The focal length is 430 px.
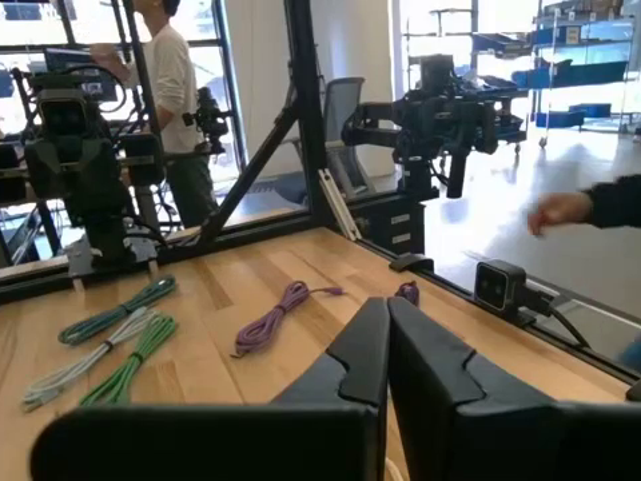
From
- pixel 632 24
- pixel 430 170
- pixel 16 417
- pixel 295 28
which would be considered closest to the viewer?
pixel 16 417

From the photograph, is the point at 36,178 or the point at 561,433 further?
the point at 36,178

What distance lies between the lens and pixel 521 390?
59 millimetres

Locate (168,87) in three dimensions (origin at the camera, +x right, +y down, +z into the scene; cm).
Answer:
(-64.3, -65.1, 188.8)

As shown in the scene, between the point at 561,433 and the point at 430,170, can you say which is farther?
the point at 430,170

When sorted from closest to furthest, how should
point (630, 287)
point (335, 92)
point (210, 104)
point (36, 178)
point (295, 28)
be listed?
point (36, 178), point (295, 28), point (210, 104), point (630, 287), point (335, 92)

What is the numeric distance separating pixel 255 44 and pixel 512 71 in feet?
9.173

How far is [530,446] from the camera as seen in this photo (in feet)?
0.122

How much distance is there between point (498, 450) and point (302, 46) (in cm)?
75.2

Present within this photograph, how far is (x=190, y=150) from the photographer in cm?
204.8

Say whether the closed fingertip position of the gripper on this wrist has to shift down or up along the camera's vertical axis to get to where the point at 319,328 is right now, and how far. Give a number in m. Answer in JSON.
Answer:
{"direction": "down", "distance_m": 0.076}

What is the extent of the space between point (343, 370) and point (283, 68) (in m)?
4.369

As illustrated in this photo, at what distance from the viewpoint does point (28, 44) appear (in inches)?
142.07

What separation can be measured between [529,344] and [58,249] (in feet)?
9.742

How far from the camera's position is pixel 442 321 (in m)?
0.458

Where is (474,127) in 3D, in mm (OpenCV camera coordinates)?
(273, -199, 749)

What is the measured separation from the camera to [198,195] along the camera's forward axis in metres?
2.100

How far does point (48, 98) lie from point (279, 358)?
38.7 cm

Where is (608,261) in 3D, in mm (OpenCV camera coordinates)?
(1695, 122, 2426)

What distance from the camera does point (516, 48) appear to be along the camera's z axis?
461.4 centimetres

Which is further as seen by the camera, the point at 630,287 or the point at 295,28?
the point at 630,287

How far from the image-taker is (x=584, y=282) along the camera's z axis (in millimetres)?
2226

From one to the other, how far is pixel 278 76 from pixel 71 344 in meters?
3.968

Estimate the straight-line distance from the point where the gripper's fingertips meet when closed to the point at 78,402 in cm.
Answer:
40.2

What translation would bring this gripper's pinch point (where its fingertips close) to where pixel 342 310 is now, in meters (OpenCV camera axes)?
(0.009, 0.062, 0.400)

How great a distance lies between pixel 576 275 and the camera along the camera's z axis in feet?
7.544

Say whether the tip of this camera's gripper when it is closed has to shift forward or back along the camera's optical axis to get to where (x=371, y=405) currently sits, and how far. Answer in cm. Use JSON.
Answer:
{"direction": "back", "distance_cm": 5.2}
